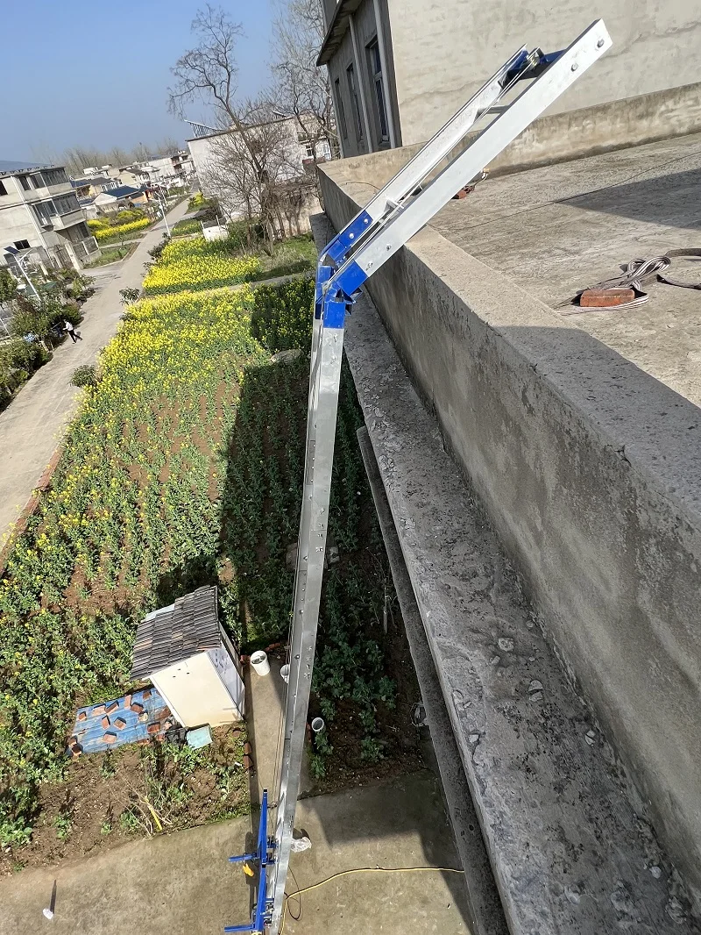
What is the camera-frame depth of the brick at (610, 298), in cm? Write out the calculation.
Edges: (579, 299), (635, 296)
Actual span parallel to the image plane ≈ 31.3 cm
Span in pixels = √((635 - 579)² + (299 - 296)²) = 56 px
Focal length ≈ 520 px
Depth = focal length · actual span / span in pixels = 520 · 31.3 / 56 = 290.6 cm
